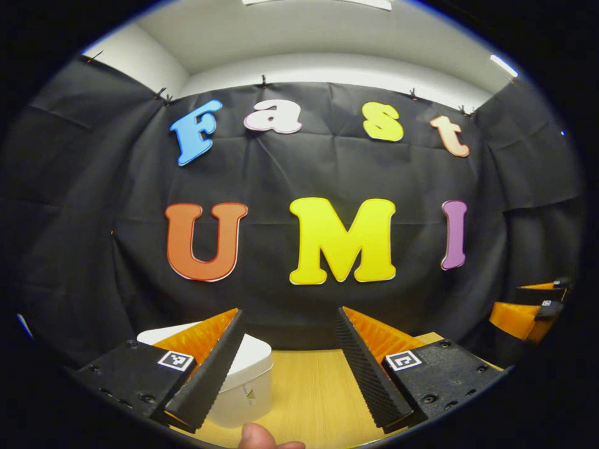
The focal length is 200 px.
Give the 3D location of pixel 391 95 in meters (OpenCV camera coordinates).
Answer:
(0.488, -0.780, 0.757)

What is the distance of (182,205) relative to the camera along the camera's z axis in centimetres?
65.5

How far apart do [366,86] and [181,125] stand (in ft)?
3.130

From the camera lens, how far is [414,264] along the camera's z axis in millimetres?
615

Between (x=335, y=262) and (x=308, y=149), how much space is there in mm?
469

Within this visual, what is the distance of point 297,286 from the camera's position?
2.026 ft

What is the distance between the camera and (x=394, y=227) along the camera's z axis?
0.647 meters

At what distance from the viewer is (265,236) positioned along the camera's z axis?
0.645 m

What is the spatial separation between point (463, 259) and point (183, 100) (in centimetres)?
162.3

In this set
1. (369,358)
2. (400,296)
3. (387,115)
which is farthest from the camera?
(387,115)

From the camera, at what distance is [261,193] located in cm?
67.0

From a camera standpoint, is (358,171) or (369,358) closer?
(369,358)

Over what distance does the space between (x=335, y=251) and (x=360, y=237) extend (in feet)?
0.336

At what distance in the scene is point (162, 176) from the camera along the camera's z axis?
0.677m

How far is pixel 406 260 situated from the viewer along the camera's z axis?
0.623m

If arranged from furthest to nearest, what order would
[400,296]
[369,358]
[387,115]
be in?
1. [387,115]
2. [400,296]
3. [369,358]

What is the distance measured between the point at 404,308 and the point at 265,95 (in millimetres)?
1181

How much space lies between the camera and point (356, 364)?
81mm

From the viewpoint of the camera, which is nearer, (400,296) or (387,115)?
(400,296)

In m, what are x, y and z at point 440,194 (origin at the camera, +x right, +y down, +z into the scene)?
(0.562, -0.139, 0.647)

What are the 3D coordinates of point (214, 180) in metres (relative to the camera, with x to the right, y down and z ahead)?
(-0.315, -0.188, 0.679)

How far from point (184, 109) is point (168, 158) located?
34.8cm
